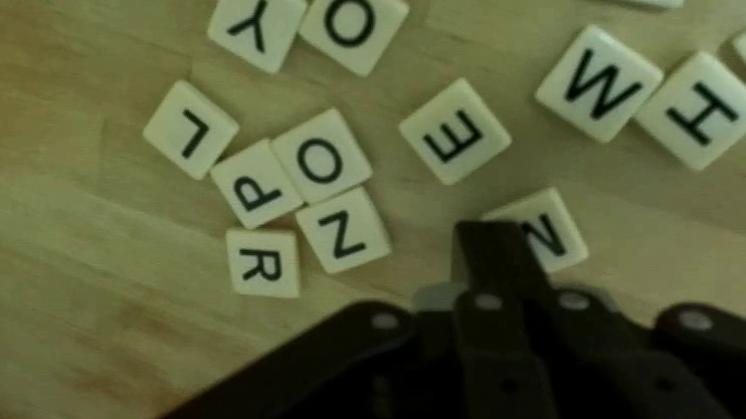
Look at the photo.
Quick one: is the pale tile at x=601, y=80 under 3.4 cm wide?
yes

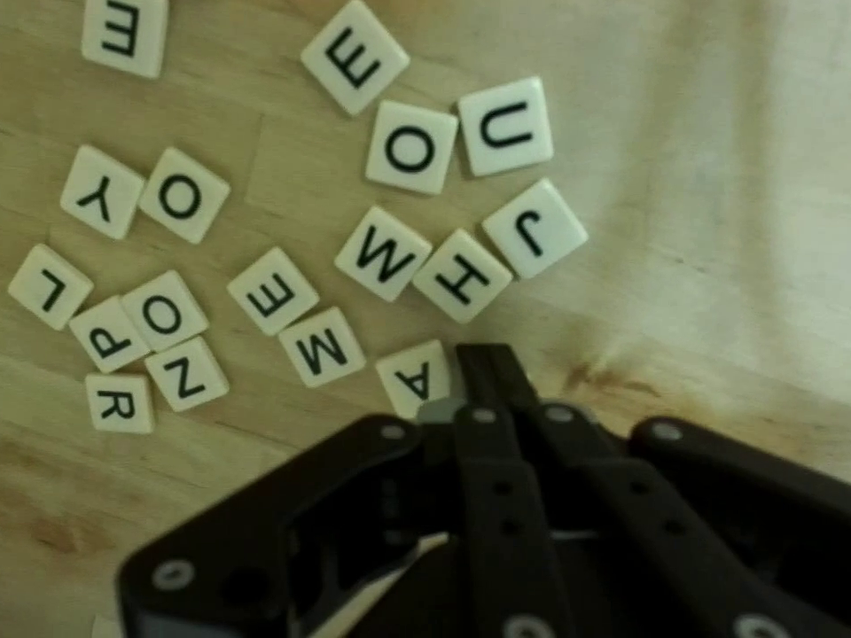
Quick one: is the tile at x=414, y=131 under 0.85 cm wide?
no

